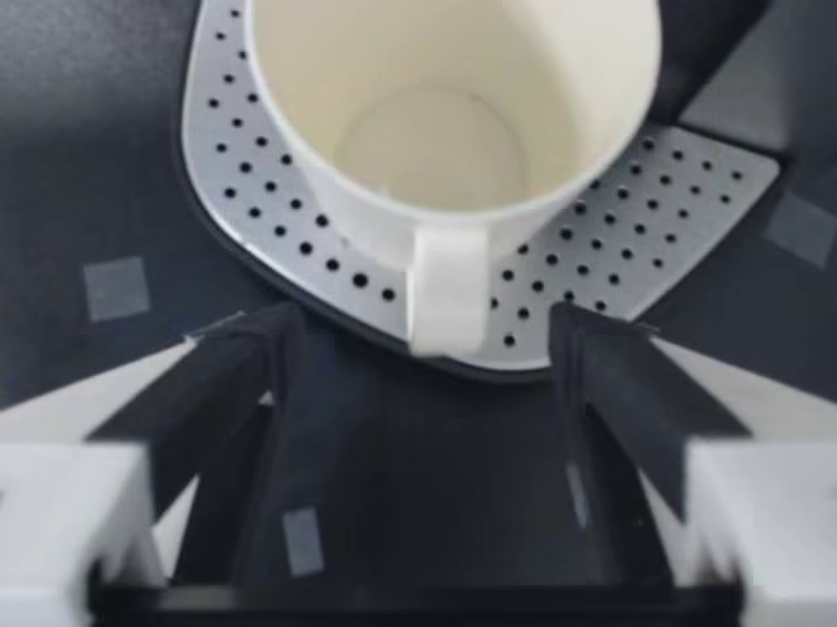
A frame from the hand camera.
### Should the cup go down or up in the frame in order to reach the handle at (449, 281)?
down

### Moving the handle so it sits at the cup: farther from the camera, or closer to the camera?
farther

